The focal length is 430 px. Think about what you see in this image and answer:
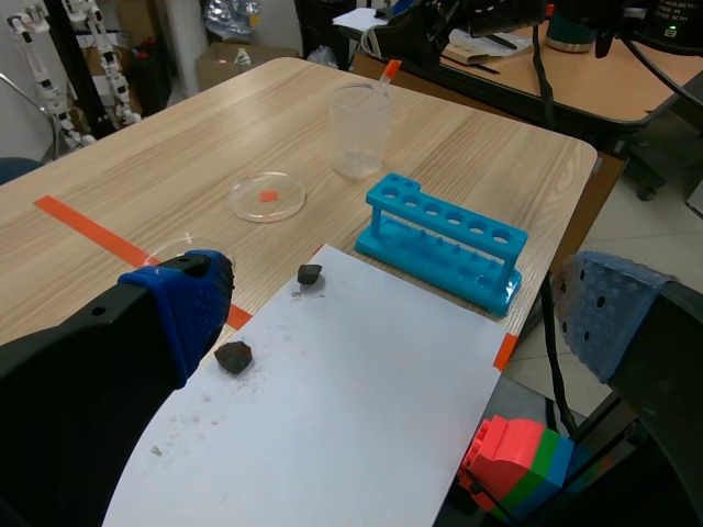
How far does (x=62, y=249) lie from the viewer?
17.52 inches

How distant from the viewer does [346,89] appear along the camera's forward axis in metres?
0.54

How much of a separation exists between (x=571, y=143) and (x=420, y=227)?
331 mm

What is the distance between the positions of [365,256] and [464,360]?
0.493 ft

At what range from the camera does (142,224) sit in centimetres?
47.7

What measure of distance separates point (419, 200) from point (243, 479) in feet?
0.90

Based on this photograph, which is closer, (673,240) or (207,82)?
(673,240)

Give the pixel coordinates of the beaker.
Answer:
(359, 131)

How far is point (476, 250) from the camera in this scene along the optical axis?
18.32 inches

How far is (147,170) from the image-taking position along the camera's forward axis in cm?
55.2

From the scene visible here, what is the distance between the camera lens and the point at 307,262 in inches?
17.55

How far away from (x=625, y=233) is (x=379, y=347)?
62.12 inches

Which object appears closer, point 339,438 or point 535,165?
point 339,438

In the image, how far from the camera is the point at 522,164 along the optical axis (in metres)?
0.60

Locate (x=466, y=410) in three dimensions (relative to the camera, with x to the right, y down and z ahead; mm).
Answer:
(87, 109, 339)

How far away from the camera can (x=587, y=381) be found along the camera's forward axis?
111.4cm

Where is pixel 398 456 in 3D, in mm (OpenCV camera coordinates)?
(31, 134, 311)

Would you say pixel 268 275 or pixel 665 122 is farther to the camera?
pixel 665 122
